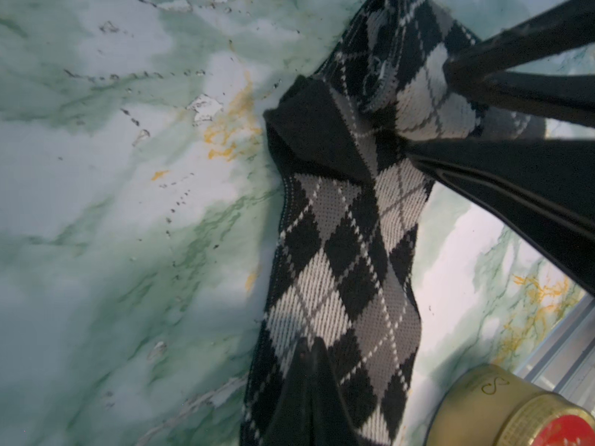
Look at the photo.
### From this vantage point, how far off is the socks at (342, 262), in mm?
105 millimeters

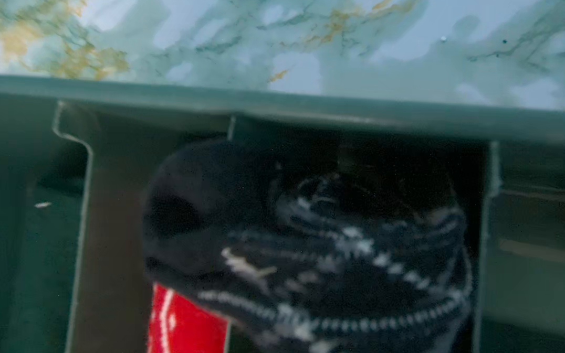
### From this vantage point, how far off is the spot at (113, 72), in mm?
223 millimeters

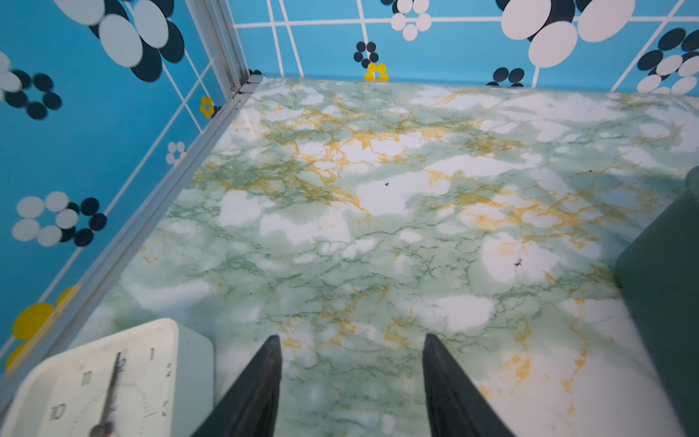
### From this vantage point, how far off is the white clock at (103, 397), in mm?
158 millimeters

